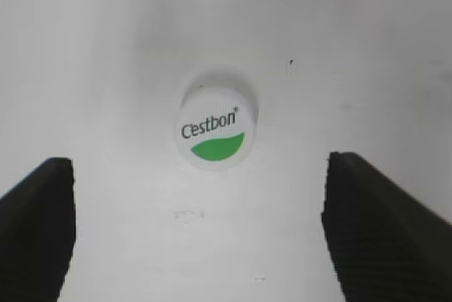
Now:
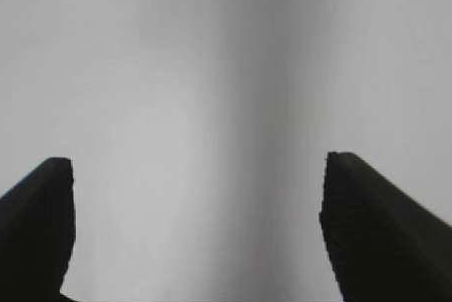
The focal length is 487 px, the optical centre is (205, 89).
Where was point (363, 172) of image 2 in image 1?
on the gripper
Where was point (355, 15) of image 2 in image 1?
out of view
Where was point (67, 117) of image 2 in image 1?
out of view
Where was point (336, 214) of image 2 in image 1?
on the gripper
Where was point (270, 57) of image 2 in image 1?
out of view
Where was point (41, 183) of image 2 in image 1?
on the gripper
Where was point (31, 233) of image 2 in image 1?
on the gripper
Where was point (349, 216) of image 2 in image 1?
on the gripper
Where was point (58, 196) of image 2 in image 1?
on the gripper
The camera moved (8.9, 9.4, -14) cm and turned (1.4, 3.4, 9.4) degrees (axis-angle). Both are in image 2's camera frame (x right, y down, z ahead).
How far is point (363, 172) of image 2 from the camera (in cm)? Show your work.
Match in image 1: it moves with the camera, so can't triangulate
Depth by eye ≈ 10.5 cm
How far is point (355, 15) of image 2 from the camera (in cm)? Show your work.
Match in image 1: out of view, so can't triangulate
Depth by eye ≈ 32.9 cm
